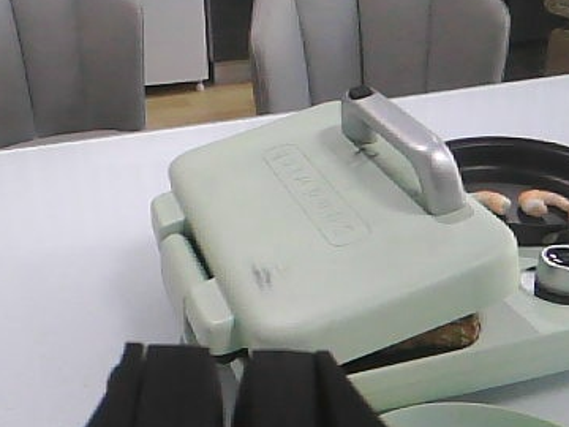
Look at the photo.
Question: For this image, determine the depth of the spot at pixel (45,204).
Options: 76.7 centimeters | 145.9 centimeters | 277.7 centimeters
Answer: 76.7 centimeters

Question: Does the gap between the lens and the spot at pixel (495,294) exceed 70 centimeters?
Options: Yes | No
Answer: No

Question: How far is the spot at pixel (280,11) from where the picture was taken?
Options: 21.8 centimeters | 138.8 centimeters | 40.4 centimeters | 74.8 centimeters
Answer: 138.8 centimeters

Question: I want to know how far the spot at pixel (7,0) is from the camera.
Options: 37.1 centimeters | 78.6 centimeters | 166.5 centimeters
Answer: 166.5 centimeters

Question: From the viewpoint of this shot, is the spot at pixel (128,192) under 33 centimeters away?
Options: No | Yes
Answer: No

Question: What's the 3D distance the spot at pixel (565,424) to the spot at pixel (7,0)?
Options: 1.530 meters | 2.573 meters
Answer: 1.530 meters

